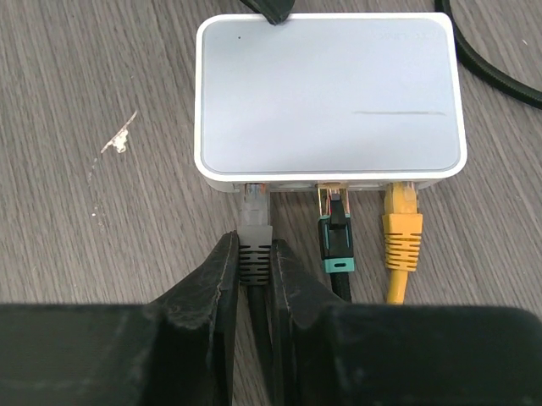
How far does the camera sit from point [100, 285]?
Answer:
about 14.9 cm
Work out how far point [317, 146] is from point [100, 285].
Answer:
about 10.4 cm
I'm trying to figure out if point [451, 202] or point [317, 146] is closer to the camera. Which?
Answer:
point [317, 146]
